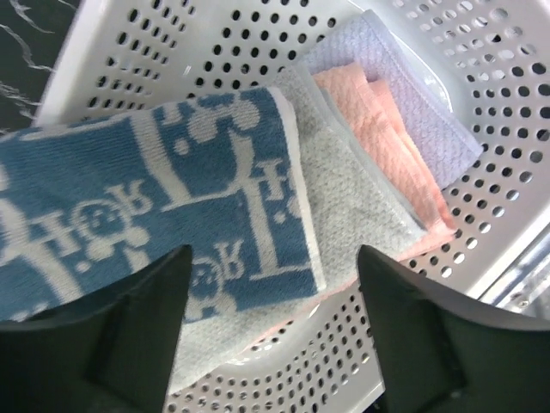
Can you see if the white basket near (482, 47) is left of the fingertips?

no

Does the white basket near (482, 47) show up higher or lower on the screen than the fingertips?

In the image, the white basket near (482, 47) appears higher than the fingertips.

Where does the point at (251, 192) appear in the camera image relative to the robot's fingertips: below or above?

The point at (251, 192) appears above the robot's fingertips in the camera image.

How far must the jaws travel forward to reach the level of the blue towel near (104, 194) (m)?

0.030 m.

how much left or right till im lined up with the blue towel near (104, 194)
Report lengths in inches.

I'd say 3.3 in to the left.

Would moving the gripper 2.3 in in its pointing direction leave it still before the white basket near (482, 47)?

yes

